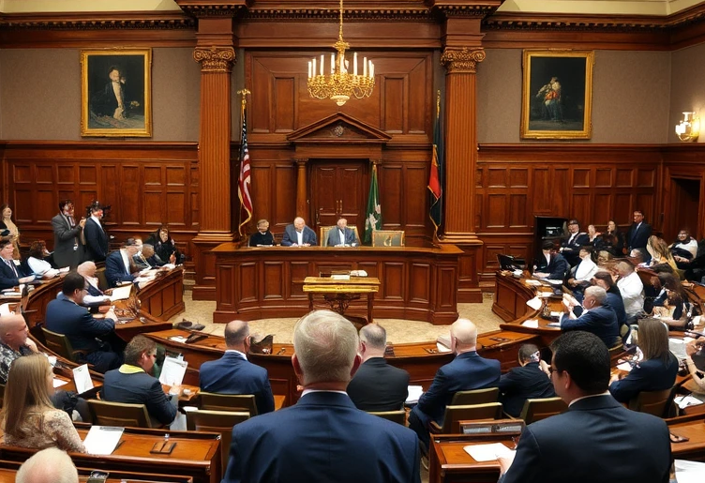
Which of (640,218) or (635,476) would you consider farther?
(640,218)

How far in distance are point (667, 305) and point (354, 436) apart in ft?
22.7

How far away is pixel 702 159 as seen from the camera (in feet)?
41.0

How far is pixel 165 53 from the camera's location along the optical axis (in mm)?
13033

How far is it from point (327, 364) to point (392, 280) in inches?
338

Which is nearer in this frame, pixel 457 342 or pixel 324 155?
pixel 457 342

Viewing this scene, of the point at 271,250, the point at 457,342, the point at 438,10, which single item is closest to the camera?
the point at 457,342

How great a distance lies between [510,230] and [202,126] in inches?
265

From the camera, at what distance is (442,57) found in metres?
12.4

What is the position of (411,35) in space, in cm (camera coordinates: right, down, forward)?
(116, -412, 1262)

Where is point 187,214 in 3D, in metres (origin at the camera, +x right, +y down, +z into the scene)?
(-3.52, -0.59, 13.44)

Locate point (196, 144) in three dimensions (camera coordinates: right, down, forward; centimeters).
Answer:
(-327, -203, 1316)

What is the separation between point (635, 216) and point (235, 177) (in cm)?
784

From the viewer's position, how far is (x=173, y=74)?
42.9 feet

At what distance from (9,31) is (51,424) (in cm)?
1236

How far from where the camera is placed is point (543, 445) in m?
2.22

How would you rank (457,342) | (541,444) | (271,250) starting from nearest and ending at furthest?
(541,444)
(457,342)
(271,250)

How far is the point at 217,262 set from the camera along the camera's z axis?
10040 mm

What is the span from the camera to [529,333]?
7205 millimetres

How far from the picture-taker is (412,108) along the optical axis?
12895mm

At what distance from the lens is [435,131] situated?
40.5 ft

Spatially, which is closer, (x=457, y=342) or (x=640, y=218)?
(x=457, y=342)

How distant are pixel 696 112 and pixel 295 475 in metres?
13.1
